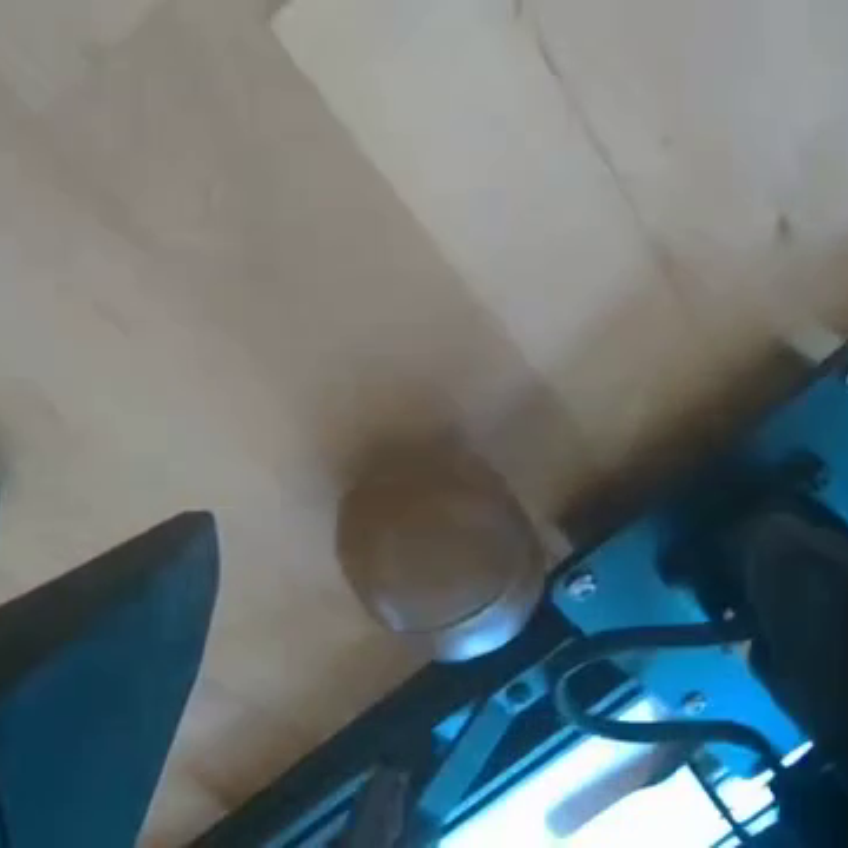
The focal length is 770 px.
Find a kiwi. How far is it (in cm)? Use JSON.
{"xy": [436, 559], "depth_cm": 19.1}
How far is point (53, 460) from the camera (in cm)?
18.6
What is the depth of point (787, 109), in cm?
20.0
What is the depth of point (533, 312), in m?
0.208
